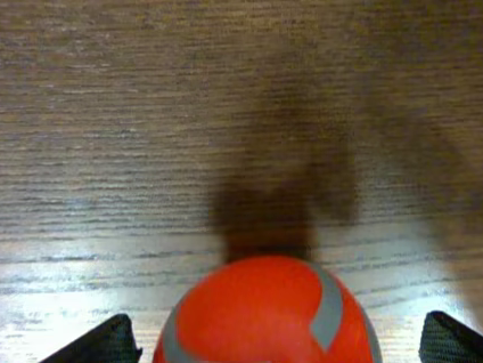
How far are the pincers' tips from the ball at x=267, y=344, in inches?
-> 0.7in
